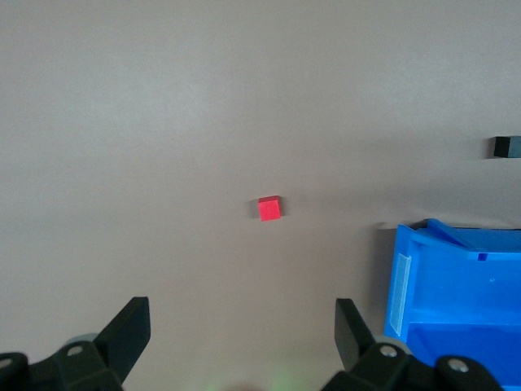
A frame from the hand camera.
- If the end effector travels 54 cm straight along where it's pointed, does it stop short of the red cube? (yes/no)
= No
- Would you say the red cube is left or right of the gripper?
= right
